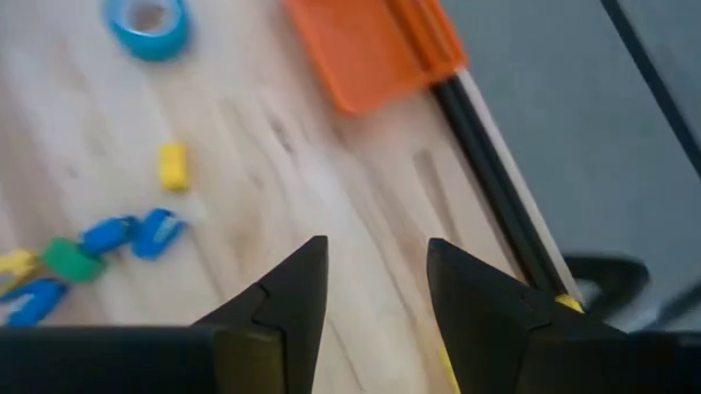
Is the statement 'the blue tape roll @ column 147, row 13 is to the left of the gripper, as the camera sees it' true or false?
true
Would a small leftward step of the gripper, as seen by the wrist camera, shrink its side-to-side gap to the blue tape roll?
yes
